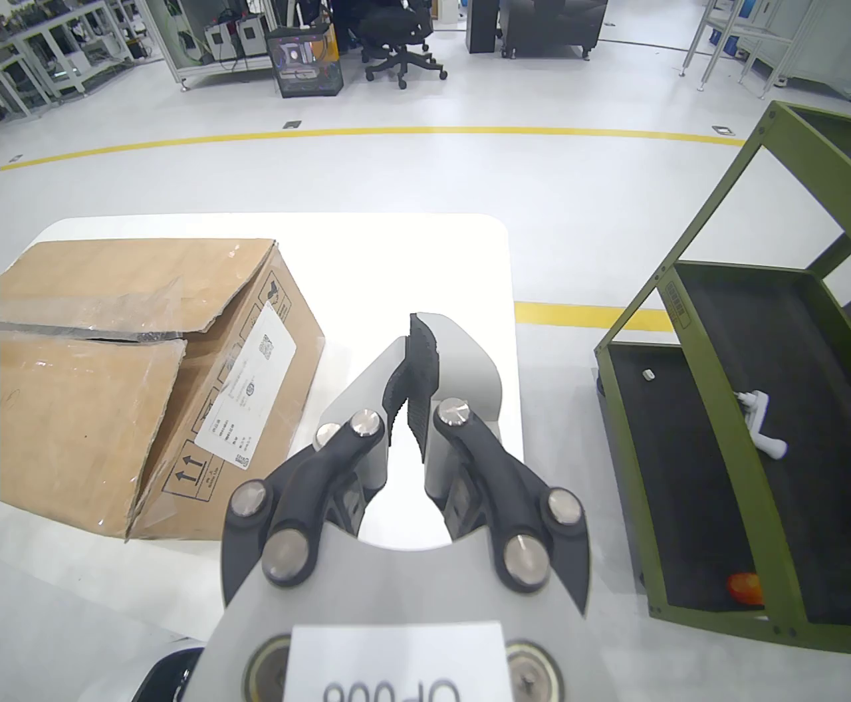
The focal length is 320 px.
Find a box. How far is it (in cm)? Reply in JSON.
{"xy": [122, 340], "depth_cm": 23.2}
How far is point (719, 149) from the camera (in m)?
1.735
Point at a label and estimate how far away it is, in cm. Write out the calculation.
Location: (235, 423)
Opposite edges: (219, 456), (283, 323)
Apparent span = sqrt((283 - 219)^2 + (456 - 323)^2) = 148 px
Real span ≈ 12.9 cm
Distance = focal length * real span / apparent span = 320 * 12.9 / 148 = 27.9 cm
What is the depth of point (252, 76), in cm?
273.0
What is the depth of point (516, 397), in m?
0.363
